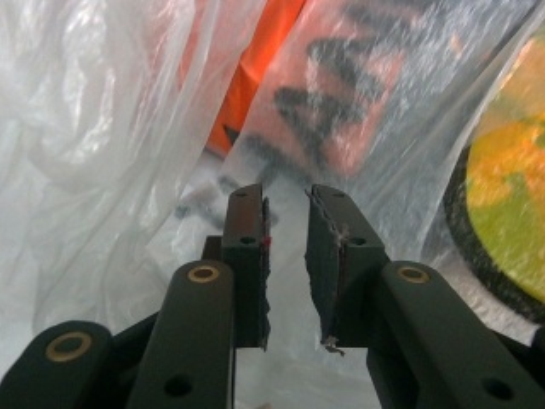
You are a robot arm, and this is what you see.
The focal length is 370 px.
Guess how far the spot at pixel <387, 176> is from the lens.
[1] 24 mm
[2] 50 mm
[3] 102 mm
3
Say how far the spot at pixel <499, 234> is from the spot at pixel <252, 263>.
[1] 111 mm
[2] 73 mm
2
which one is more distant the spot at pixel <499, 234> or the spot at pixel <181, 282>
[1] the spot at pixel <499, 234>
[2] the spot at pixel <181, 282>
1
Does the spot at pixel <252, 263> or the spot at pixel <384, 130> sit farther from the camera?
[1] the spot at pixel <384, 130>
[2] the spot at pixel <252, 263>
1
distance the spot at pixel <387, 176> and the spot at pixel <395, 135>
20 mm
Depth reading at the spot at pixel <319, 77>?
[1] 119 mm
[2] 257 mm
[3] 81 mm
[4] 175 mm
1
